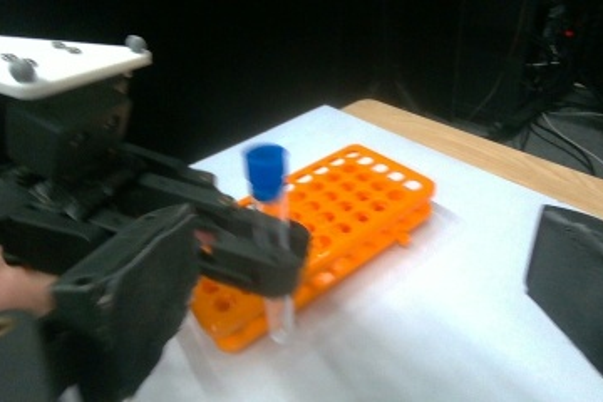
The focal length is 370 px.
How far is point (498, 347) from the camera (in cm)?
26.6
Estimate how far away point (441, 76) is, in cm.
148.3
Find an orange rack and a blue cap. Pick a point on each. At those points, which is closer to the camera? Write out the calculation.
Orange rack: at (357, 196), depth ≈ 35.6 cm
Blue cap: at (263, 154), depth ≈ 14.6 cm
Comparison: 14.6 < 35.6
Closer: blue cap
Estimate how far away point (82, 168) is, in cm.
16.0
